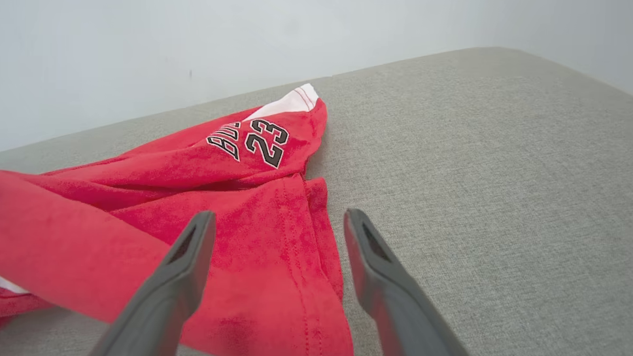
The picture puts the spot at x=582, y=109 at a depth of 11.5 inches.
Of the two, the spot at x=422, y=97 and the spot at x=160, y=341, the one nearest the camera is the spot at x=160, y=341.
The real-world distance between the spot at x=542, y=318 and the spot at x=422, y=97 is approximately 9.5 inches.
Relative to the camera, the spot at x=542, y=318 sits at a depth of 6.0 inches.
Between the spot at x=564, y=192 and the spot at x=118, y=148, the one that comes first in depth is the spot at x=564, y=192.
